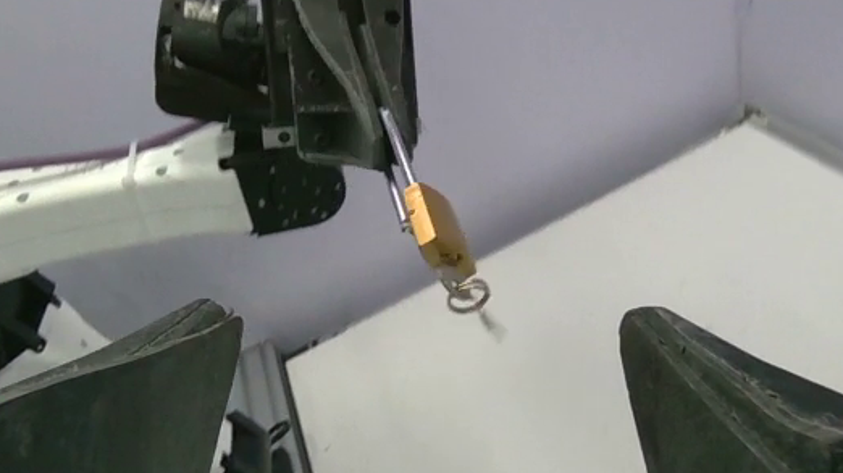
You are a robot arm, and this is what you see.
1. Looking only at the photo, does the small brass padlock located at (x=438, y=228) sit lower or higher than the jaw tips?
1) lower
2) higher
2
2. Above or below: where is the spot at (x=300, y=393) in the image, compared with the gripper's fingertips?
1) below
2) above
1
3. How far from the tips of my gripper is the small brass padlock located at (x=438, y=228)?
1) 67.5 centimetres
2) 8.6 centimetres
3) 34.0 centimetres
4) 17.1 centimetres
2
